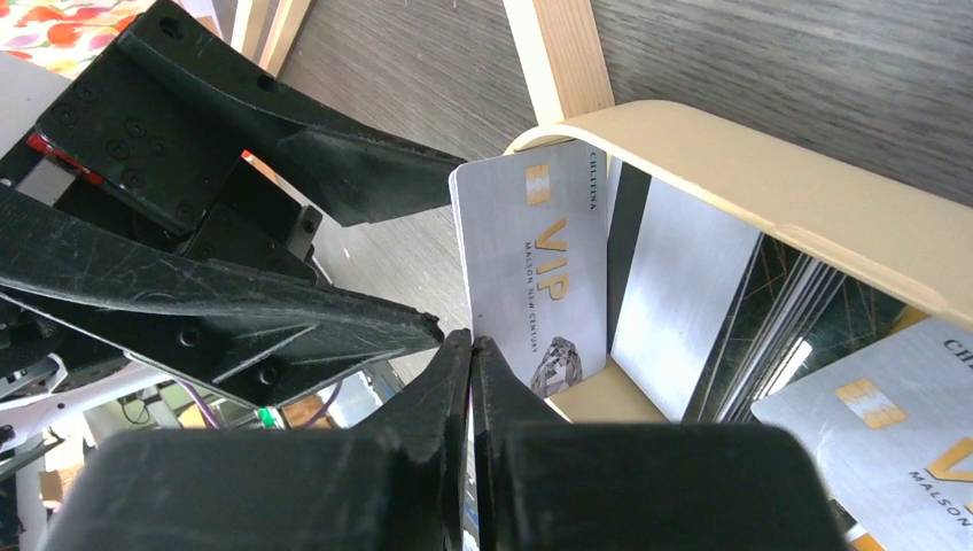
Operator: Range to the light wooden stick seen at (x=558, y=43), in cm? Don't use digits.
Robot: Fourteen centimetres.
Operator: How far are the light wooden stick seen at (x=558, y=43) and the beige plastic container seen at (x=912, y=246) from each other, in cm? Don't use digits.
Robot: Ten centimetres.
